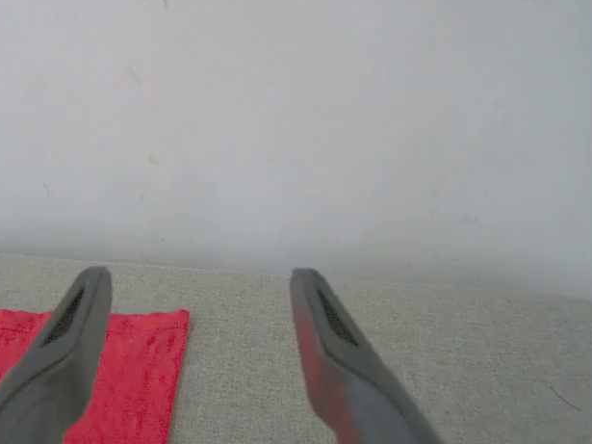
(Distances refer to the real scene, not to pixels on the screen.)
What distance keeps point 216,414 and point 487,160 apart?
1.042 ft

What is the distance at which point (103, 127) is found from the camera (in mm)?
418

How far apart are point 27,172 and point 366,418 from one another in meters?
0.479

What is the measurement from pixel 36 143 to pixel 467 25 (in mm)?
385

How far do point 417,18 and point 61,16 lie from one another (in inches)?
10.72

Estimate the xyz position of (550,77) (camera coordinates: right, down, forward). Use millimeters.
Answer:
(190, -110, 402)

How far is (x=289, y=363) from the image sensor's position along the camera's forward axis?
1.120 ft

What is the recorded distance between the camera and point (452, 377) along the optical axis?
0.356 meters

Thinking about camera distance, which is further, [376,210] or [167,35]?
[376,210]

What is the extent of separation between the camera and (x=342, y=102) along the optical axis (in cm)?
41.0

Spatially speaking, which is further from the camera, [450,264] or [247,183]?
[450,264]

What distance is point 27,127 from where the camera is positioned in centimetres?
41.6

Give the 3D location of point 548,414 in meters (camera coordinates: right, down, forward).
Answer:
(0.163, 0.127, 0.346)

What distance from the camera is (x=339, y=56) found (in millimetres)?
383

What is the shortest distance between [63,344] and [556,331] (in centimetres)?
41.4

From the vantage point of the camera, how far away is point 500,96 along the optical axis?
41.1cm

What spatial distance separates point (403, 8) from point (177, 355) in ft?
0.975

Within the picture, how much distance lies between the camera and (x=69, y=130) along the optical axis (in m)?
0.419

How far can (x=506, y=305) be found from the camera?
1.397 feet

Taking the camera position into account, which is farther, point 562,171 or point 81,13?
point 562,171

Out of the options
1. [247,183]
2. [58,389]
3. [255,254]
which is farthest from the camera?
[255,254]

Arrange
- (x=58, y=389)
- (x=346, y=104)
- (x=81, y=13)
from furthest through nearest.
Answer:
(x=346, y=104) > (x=81, y=13) > (x=58, y=389)

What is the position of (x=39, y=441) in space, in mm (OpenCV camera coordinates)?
(-37, 32, 63)
